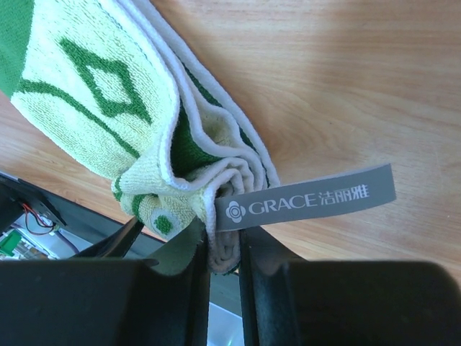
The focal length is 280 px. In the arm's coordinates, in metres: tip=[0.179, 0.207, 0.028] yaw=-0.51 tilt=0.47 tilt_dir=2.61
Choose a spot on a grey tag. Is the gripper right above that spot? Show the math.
Grey tag: pixel (353, 191)
Going straight down, the gripper lands at: (238, 188)
Offset right in the image ≈ 0.050 m
Offset up in the image ≈ 0.059 m
Image right, in the arm's axes = (cos(yaw), sin(yaw)) = (cos(-0.51), sin(-0.51)) = (0.873, -0.488)
Image up, in the arm's axes = (-sin(yaw), cos(yaw)) = (0.488, 0.873)
Move = offset right × image right + offset up × image up = 0.050 × (0.873, -0.488) + 0.059 × (0.488, 0.873) = (0.072, 0.027) m
Goal = tip + move = (0.179, 0.207) + (0.072, 0.027) = (0.251, 0.234) m
Distance to move = √(0.072² + 0.027²) = 0.077 m
Lined up (within 0.02 m)? 0.077 ≥ 0.02, so no
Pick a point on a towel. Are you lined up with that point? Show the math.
Towel: pixel (98, 72)
Going straight down, the gripper lands at: (238, 188)
Offset right in the image ≈ -0.062 m
Offset up in the image ≈ 0.064 m
Image right, in the arm's axes = (cos(yaw), sin(yaw)) = (cos(-0.51), sin(-0.51)) = (0.873, -0.488)
Image up, in the arm's axes = (-sin(yaw), cos(yaw)) = (0.488, 0.873)
Move = offset right × image right + offset up × image up = -0.062 × (0.873, -0.488) + 0.064 × (0.488, 0.873) = (-0.023, 0.086) m
Goal = tip + move = (0.179, 0.207) + (-0.023, 0.086) = (0.156, 0.293) m
Distance to move = √((-0.023)² + 0.086²) = 0.089 m
Lined up (within 0.02 m)? 0.089 ≥ 0.02, so no
